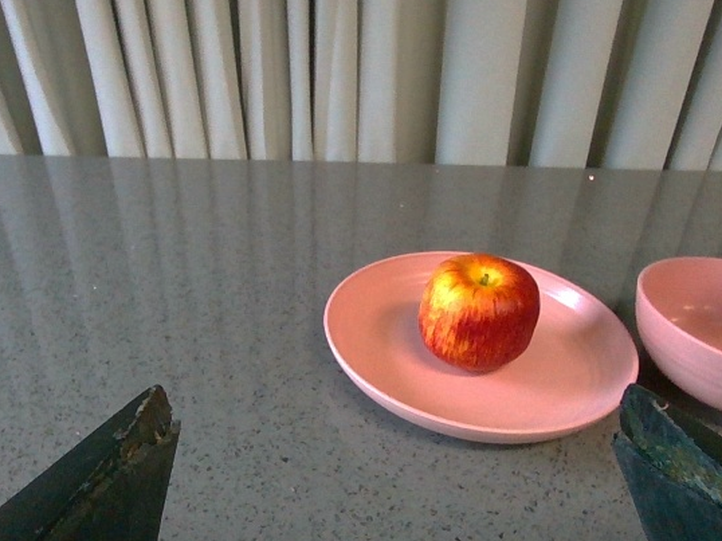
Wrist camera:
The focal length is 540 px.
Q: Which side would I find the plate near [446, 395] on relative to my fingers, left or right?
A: right
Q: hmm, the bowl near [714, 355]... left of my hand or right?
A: right
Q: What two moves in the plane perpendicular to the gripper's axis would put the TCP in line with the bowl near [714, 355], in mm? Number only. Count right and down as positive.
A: [187, 102]
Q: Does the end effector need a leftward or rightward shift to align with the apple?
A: right
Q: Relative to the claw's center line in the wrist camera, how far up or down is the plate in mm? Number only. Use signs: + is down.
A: 149
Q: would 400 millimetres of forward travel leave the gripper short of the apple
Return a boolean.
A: false
